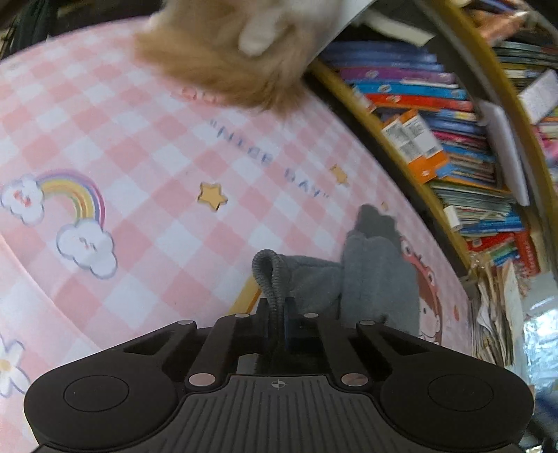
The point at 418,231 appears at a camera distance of 451 millimeters.
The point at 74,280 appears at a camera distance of 114 millimeters.
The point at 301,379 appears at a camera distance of 60 millimeters.
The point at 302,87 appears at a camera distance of 395 millimeters.
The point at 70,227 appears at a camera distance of 122 millimeters.
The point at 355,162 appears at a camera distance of 387 millimeters.
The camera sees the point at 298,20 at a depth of 223 millimeters.
